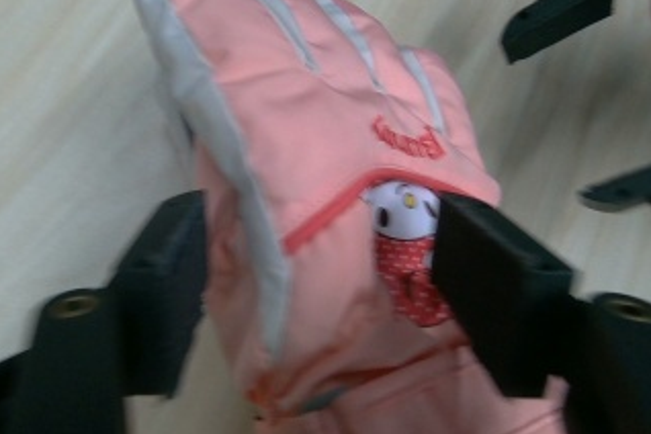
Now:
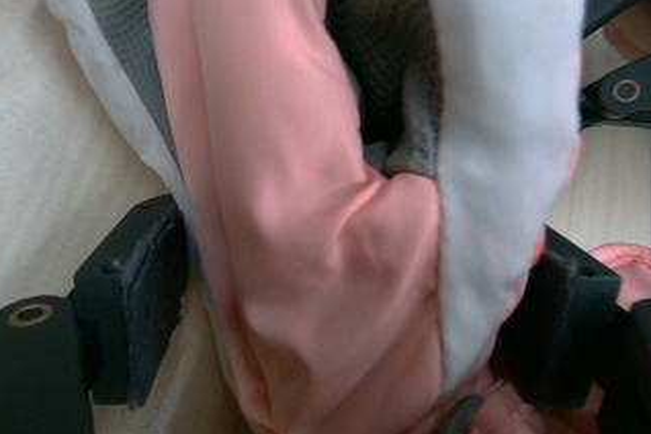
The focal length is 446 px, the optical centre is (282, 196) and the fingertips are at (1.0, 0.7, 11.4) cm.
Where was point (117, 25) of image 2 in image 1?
[186, 171]
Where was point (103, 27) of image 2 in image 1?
[180, 171]
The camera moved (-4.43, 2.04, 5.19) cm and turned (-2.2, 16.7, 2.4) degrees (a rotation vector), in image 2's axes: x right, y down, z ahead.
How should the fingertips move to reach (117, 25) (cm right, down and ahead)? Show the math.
Same point in image 1: (186, 171)
Lens distortion: small
Corrected for the turn = (186, 171) rotated by (2.2, -16.7, -2.4) degrees = (34, 157)
Parallax in y = 157 - 25 = 132 px
Pixels from centre = 157 - 196 = -39 px
Depth = (focal length × move down - pixels from centre × move ahead) / parallax = (446 × 2.04 - (-39) × 5.19) / 132 = (909.84 - (-202.41)) / 132 = 1112.25 / 132 = 8.4 cm
Right of the camera = (x - centre x) × depth / focal length = (117 - 282) × 8.4 / 446 = -3.1 cm
Down from the camera = (y - centre y) × depth / focal length = (25 - 196) × 8.4 / 446 = -3.2 cm
Offset = (right, down, depth) - fingertips = (-3.1, -3.2, 8.4) - (1.0, 0.7, 11.4) = (-4.1, -3.9, -3.0) cm
Would closing now pinch that exact spot? no
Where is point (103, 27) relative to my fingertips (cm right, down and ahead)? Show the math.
Same point in image 1: (180, 171)
Lens distortion: small
Corrected for the turn = (180, 171) rotated by (2.2, -16.7, -2.4) degrees = (27, 157)
Parallax in y = 157 - 27 = 130 px
Pixels from centre = 157 - 196 = -39 px
Depth = (focal length × move down - pixels from centre × move ahead) / parallax = (446 × 2.04 - (-39) × 5.19) / 130 = (909.84 - (-202.41)) / 130 = 1112.25 / 130 = 8.6 cm
Right of the camera = (x - centre x) × depth / focal length = (103 - 282) × 8.6 / 446 = -3.5 cm
Down from the camera = (y - centre y) × depth / focal length = (27 - 196) × 8.6 / 446 = -3.3 cm
Offset = (right, down, depth) - fingertips = (-3.5, -3.3, 8.6) - (1.0, 0.7, 11.4) = (-4.5, -4.0, -2.8) cm
Would closing now pinch that exact spot? no
